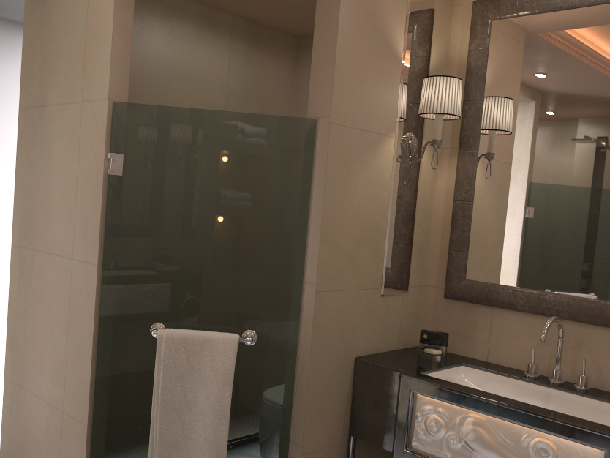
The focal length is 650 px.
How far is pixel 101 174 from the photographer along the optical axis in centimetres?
248

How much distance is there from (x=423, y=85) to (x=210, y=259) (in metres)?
3.37

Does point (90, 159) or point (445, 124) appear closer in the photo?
point (90, 159)

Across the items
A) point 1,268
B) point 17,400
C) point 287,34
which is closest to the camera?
point 17,400

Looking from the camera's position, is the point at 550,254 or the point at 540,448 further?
the point at 550,254

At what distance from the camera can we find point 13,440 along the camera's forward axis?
296 cm

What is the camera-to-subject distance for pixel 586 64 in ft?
8.38

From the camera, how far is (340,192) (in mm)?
2521

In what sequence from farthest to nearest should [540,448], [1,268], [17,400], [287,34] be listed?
[1,268]
[287,34]
[17,400]
[540,448]

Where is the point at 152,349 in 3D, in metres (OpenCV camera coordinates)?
(-1.30, 1.03, 5.48)

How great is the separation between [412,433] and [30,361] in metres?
1.70

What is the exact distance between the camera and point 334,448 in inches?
104

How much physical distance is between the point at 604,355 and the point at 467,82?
4.18 ft

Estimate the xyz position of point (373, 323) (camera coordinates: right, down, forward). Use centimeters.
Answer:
(29, 40, 275)

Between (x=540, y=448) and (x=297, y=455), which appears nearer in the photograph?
(x=540, y=448)

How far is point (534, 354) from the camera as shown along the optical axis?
102 inches

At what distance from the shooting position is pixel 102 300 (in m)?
5.20

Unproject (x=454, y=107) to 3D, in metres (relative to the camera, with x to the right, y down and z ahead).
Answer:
(0.60, -0.49, 2.65)

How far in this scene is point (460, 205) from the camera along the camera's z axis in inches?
113

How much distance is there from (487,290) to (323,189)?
0.88 m

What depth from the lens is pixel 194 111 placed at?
594 centimetres

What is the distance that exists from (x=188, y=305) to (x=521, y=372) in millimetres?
3493

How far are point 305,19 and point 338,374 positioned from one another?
6.74 feet
